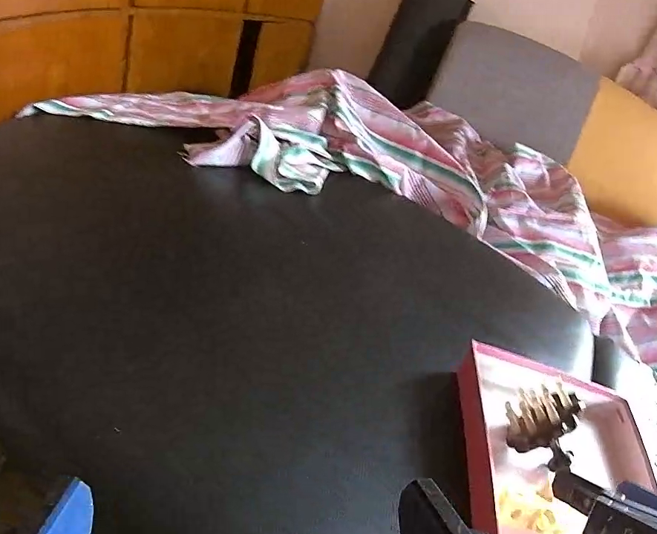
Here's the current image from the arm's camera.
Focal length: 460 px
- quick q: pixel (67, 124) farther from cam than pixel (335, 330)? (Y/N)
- Y
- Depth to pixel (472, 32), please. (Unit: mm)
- 1027 millimeters
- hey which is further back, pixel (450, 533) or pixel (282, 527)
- pixel (282, 527)
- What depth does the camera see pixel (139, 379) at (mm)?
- 262 millimeters
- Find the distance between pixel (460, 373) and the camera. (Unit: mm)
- 346 millimeters
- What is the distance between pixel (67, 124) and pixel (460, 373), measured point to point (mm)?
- 630 millimeters
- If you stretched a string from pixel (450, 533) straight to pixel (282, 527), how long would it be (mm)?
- 161 millimeters
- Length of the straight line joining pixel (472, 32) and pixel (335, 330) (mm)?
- 1015 millimeters
